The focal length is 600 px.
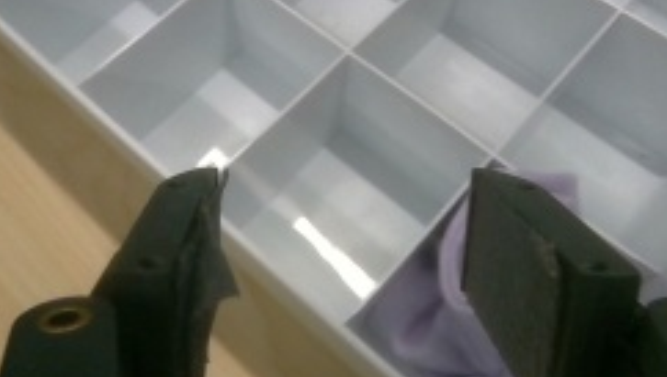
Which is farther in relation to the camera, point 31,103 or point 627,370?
point 31,103

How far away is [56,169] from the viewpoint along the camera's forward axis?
0.825 ft

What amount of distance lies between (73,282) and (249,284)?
0.232 ft

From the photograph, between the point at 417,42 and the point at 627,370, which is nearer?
the point at 627,370

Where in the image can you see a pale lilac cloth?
(456, 326)

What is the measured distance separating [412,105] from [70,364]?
0.168 metres

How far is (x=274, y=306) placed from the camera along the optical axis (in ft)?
0.762

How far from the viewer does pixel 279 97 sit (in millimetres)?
267

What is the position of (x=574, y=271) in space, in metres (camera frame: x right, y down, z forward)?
(0.028, 0.009, 0.071)

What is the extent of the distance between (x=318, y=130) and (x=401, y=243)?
0.056 m

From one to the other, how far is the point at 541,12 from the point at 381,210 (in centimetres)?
10.3

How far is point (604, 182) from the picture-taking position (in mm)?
256

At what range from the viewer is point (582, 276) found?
0.070 meters

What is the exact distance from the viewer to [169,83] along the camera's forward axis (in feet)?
0.813

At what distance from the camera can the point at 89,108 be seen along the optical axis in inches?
7.01

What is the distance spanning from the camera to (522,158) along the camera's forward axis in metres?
0.260

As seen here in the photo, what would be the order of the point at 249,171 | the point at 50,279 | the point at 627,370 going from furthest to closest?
the point at 50,279 → the point at 249,171 → the point at 627,370

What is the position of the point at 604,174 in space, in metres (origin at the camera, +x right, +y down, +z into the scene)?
(0.112, -0.006, 0.257)
